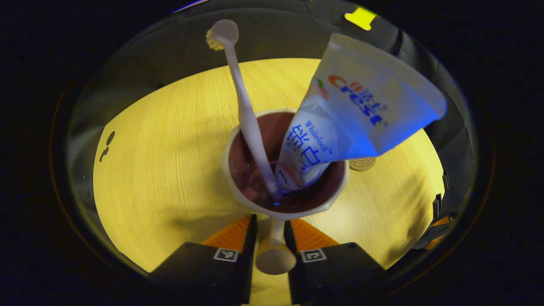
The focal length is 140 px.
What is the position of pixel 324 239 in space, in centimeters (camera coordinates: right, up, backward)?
(4.1, -7.5, -8.3)

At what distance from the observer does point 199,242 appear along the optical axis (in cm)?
12.0

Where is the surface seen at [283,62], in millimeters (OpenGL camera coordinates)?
(36, 325, -323)

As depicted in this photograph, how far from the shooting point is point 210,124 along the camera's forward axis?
20.0cm

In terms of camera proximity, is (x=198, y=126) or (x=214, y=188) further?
(x=198, y=126)

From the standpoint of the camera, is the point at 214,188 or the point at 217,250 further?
the point at 214,188

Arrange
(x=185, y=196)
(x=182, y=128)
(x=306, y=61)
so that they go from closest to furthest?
1. (x=185, y=196)
2. (x=182, y=128)
3. (x=306, y=61)

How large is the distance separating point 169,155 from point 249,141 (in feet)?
0.550

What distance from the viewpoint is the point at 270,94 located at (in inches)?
9.54

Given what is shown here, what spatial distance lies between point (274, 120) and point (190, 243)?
121mm

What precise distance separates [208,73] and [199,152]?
0.912 feet

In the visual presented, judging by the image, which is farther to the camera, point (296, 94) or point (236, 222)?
point (296, 94)

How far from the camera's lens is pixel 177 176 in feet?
0.518

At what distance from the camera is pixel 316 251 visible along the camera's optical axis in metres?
0.063

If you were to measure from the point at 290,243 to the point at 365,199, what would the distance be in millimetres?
143

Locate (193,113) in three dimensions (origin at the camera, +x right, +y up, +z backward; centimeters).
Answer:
(-14.5, 9.0, -20.9)

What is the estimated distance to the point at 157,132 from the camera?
187 mm

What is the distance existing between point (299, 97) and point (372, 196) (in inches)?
9.44

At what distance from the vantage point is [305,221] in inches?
5.74

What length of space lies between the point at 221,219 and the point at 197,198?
43mm

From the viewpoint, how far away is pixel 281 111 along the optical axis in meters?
0.093

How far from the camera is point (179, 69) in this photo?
9.00 inches

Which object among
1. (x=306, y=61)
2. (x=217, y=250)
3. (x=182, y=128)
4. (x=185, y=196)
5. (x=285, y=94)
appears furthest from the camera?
(x=306, y=61)
